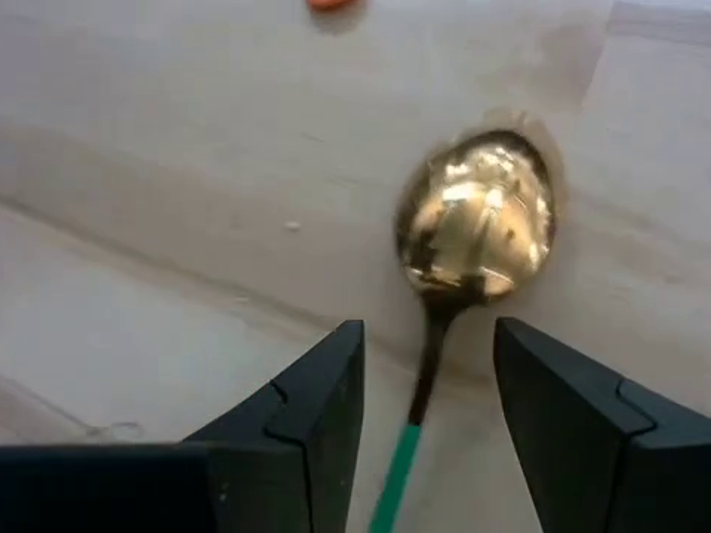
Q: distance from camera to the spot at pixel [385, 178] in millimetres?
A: 145 millimetres
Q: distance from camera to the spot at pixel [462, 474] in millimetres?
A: 118 millimetres
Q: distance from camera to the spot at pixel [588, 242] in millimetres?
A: 123 millimetres
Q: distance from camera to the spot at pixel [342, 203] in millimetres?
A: 148 millimetres
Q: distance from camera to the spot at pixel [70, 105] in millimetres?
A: 194 millimetres
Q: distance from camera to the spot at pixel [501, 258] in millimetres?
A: 116 millimetres
